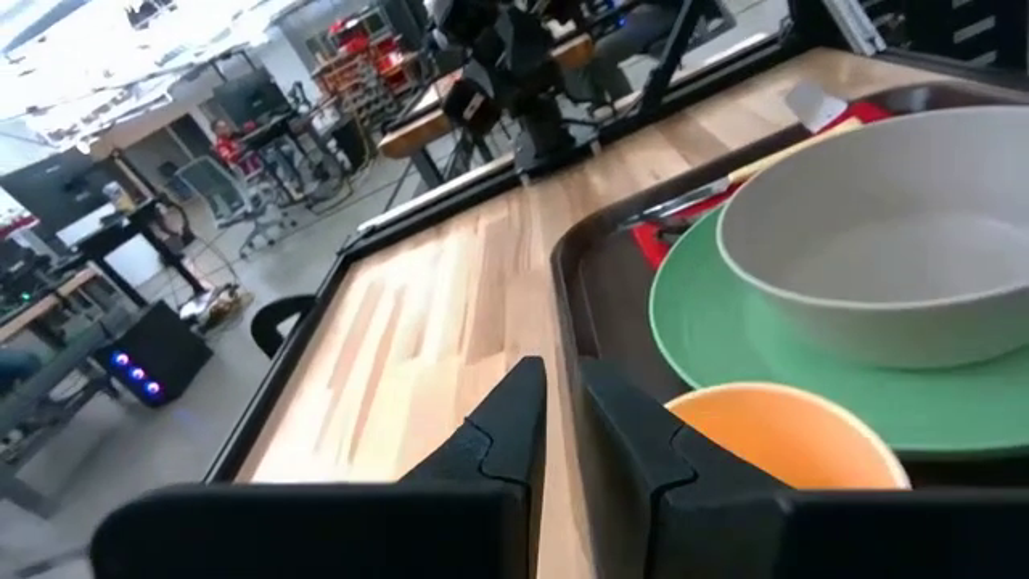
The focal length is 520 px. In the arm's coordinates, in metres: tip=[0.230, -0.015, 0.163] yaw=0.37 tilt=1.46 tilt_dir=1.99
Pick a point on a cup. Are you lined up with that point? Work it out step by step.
Cup: pixel (790, 438)
Going straight down, the gripper lands: below the picture
Offset right in the picture ≈ 0.051 m
Offset up in the picture ≈ 0.054 m
Picture right, in the arm's axes = (cos(yaw), sin(yaw)) = (cos(0.37), sin(0.37)) = (0.932, 0.362)
Picture up, in the arm's axes = (-sin(yaw), cos(yaw)) = (-0.362, 0.932)
Move = offset right × picture right + offset up × picture up = 0.051 × (0.932, 0.362) + 0.054 × (-0.362, 0.932) = (0.028, 0.069) m
Target = tip + move = (0.230, -0.015) + (0.028, 0.069) = (0.258, 0.054) m
Length of the move = √(0.028² + 0.069²) = 0.074 m
Lined up (within 0.02 m)? 0.074 ≥ 0.02, so no
